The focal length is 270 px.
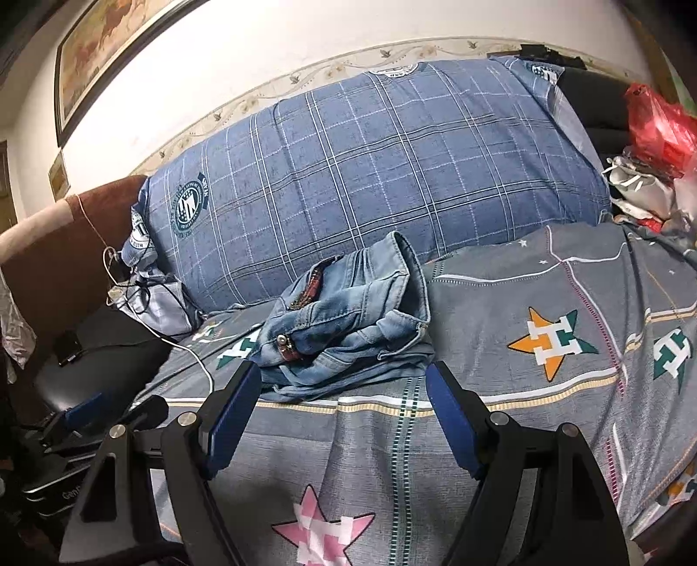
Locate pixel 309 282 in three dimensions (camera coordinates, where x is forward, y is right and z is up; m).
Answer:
(0.333, -0.042, 0.011)

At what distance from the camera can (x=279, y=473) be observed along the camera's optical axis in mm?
198

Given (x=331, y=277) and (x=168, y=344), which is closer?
(x=331, y=277)

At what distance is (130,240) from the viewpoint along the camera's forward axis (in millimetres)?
522

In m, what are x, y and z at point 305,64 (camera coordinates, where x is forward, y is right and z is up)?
(0.612, -0.118, 0.716)

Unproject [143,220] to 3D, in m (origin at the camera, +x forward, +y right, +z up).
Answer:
(0.559, -0.541, 0.192)

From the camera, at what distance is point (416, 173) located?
456 millimetres

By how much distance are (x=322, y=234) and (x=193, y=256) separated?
0.337m

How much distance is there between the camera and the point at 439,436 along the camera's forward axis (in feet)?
0.613

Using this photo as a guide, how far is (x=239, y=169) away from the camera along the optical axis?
20.77 inches

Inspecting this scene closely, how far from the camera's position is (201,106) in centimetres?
69.1

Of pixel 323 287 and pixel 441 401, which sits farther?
pixel 323 287

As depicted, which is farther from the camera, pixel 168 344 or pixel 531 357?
pixel 168 344

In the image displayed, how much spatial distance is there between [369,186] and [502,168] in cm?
27.4

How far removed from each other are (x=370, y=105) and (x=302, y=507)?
635mm

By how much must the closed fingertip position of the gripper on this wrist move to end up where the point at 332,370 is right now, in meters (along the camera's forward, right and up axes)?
(0.111, -0.011, -0.037)

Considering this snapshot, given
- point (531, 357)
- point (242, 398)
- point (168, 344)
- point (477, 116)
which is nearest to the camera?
point (242, 398)

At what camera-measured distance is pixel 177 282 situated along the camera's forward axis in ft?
1.922

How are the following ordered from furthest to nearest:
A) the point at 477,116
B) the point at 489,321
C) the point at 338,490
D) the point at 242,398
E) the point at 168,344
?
the point at 168,344 → the point at 477,116 → the point at 489,321 → the point at 338,490 → the point at 242,398

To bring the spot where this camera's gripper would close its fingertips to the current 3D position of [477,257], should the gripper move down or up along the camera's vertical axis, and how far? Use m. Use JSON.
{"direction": "up", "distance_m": 0.093}

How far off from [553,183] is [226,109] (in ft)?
3.154

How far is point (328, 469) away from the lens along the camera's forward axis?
191 millimetres

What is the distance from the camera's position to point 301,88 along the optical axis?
0.636m

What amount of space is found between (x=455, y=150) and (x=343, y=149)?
0.722 ft

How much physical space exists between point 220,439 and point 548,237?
1.703 ft

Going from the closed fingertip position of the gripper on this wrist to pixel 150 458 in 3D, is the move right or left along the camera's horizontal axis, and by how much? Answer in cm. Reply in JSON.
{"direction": "left", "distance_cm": 6.5}

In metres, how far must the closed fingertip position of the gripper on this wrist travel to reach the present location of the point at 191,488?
0.094
